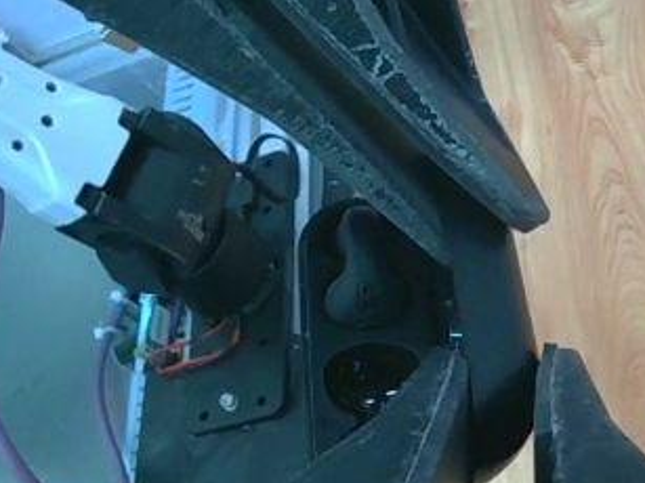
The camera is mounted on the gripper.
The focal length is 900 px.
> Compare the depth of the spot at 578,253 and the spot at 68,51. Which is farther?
the spot at 68,51
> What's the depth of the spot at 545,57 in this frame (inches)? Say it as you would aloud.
twenty-three inches
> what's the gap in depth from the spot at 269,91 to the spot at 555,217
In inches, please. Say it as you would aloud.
fifteen inches
